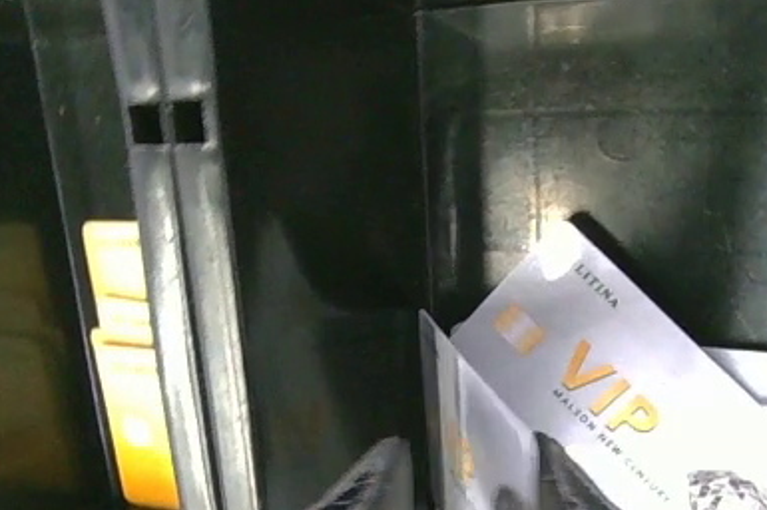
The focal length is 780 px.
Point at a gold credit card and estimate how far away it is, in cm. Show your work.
Location: (128, 367)
Edges: (122, 344), (154, 506)
Size in pixels = sqrt((154 - 122)^2 + (506 - 344)^2) = 165 px
Real size ≈ 5.4 cm
Depth = focal length * real size / size in pixels = 780 * 5.4 / 165 = 25.5 cm
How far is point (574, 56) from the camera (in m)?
0.171
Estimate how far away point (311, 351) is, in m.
0.150
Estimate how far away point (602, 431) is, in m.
0.186
